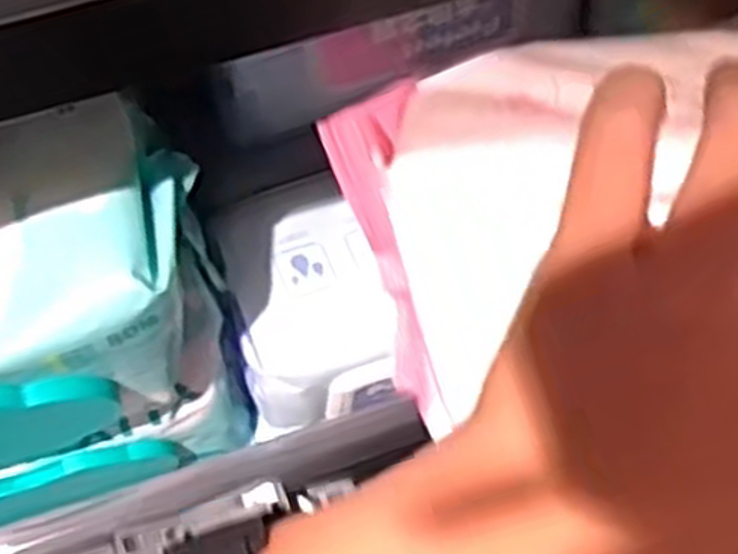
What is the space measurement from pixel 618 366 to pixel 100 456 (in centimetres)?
24.0

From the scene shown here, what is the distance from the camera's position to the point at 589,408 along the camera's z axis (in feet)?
0.784

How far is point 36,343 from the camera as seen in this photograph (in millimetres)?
319

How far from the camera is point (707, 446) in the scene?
23.4cm

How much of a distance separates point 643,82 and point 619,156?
0.026 m

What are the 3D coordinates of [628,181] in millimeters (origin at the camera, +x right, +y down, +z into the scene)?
(56, -20, 238)

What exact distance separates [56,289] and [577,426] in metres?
0.162

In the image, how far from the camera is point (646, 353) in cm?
23.5

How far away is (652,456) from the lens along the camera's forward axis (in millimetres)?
237

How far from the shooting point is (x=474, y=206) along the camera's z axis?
28.1 centimetres

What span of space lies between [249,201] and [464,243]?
18.3 centimetres

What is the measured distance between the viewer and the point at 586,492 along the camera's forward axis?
241mm

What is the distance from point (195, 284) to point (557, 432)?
18.5 cm

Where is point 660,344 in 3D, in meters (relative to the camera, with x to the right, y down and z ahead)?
(0.062, 0.014, 0.234)

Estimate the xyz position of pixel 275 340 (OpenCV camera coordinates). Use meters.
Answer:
(-0.035, 0.024, 0.421)

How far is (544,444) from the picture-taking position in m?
0.246

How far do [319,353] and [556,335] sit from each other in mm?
197

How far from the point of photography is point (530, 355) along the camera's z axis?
0.246 meters
